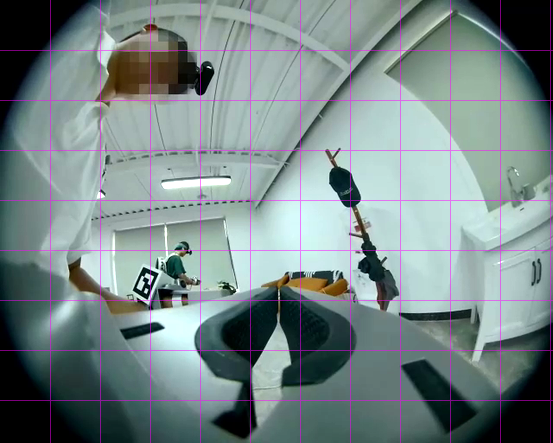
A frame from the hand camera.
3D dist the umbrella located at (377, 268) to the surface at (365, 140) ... 1.33 m
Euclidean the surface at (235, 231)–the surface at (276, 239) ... 1.34 m
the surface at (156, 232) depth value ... 2.99 m
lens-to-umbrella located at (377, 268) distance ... 0.62 m
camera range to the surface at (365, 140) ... 1.13 m
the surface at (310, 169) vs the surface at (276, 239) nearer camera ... The surface at (310, 169)
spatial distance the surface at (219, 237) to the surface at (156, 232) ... 1.97 m
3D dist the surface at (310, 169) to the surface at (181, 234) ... 3.76 m
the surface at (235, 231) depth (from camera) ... 3.81 m
